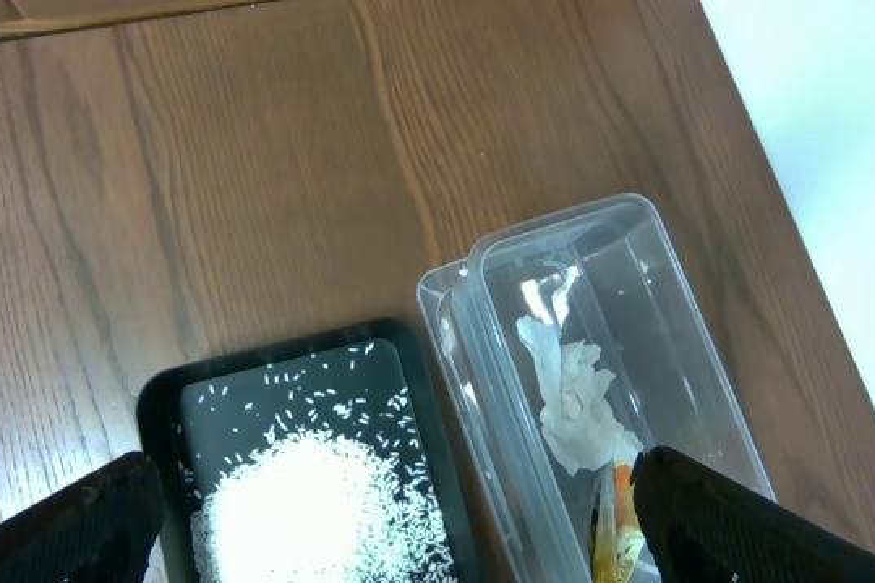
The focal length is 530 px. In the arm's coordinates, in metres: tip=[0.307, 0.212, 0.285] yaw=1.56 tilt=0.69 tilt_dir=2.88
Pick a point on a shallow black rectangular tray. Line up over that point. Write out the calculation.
Shallow black rectangular tray: pixel (161, 418)
Spot straight below the gripper: (307, 420)
Gap right in the picture ≈ -0.100 m
Gap up in the picture ≈ 0.001 m
Picture right, in the arm's axes = (cos(yaw), sin(yaw)) = (cos(1.56), sin(1.56)) = (0.011, 1.000)
Picture up, in the arm's axes = (-sin(yaw), cos(yaw)) = (-1.000, 0.011)
Move = gap right × picture right + gap up × picture up = -0.100 × (0.011, 1.000) + 0.001 × (-1.000, 0.011) = (-0.002, -0.100) m
New position = tip + move = (0.307, 0.212) + (-0.002, -0.100) = (0.305, 0.112) m
Length of the move = √((-0.002)² + (-0.100)²) = 0.100 m
Lined up to begin with (within 0.02 m)? 0.100 ≥ 0.02, so no
